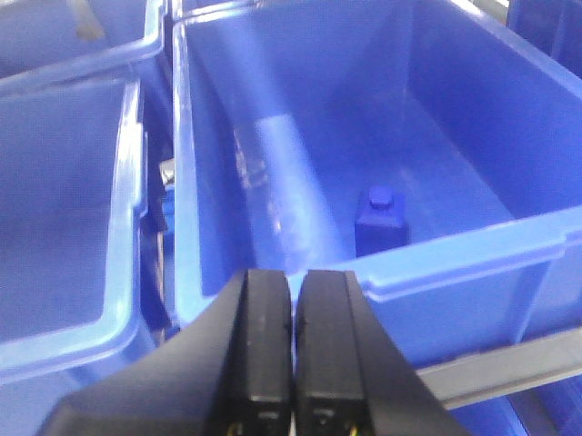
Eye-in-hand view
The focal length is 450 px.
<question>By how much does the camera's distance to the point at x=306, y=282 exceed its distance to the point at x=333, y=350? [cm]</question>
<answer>2.5 centimeters.</answer>
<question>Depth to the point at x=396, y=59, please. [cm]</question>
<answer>67.8 centimeters.</answer>
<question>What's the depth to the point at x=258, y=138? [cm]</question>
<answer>67.6 centimeters.</answer>
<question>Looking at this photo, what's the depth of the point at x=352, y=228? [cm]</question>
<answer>51.7 centimeters.</answer>
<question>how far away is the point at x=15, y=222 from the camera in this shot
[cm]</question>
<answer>60.1 centimeters.</answer>
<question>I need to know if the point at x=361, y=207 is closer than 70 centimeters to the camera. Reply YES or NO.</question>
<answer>YES.</answer>
